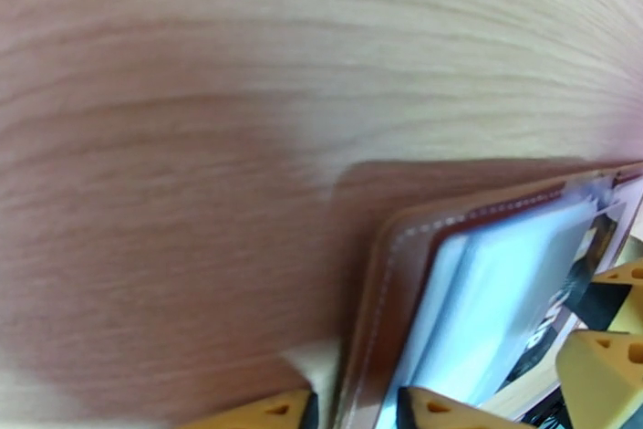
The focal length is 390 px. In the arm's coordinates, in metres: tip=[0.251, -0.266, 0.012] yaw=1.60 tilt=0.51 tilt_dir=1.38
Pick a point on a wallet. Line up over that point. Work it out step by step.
Wallet: pixel (468, 275)
Where the gripper would land: (357, 400)
Error right in the image ~ 0.023 m
Error up in the image ~ 0.036 m
Image right, in the arm's axes = (cos(yaw), sin(yaw)) = (cos(1.60), sin(1.60)) = (-0.029, 1.000)
Image up, in the arm's axes = (-sin(yaw), cos(yaw)) = (-1.000, -0.029)
Move = error right * image right + error up * image up = 0.023 * (-0.029, 1.000) + 0.036 * (-1.000, -0.029) = (-0.037, 0.022) m
New position = tip + move = (0.251, -0.266) + (-0.037, 0.022) = (0.214, -0.244) m
Distance to move = sqrt((-0.037)**2 + 0.022**2) = 0.043 m
Lined up to begin with (within 0.02 m)? 0.043 >= 0.02, so no
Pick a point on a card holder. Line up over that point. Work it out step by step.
Card holder: pixel (425, 240)
Where the gripper would land: (357, 400)
Error right in the image ~ 0.011 m
Error up in the image ~ 0.049 m
Image right, in the arm's axes = (cos(yaw), sin(yaw)) = (cos(1.60), sin(1.60)) = (-0.029, 1.000)
Image up, in the arm's axes = (-sin(yaw), cos(yaw)) = (-1.000, -0.029)
Move = error right * image right + error up * image up = 0.011 * (-0.029, 1.000) + 0.049 * (-1.000, -0.029) = (-0.049, 0.010) m
New position = tip + move = (0.251, -0.266) + (-0.049, 0.010) = (0.202, -0.256) m
Distance to move = sqrt((-0.049)**2 + 0.010**2) = 0.050 m
Lined up to begin with (within 0.02 m)? 0.050 >= 0.02, so no
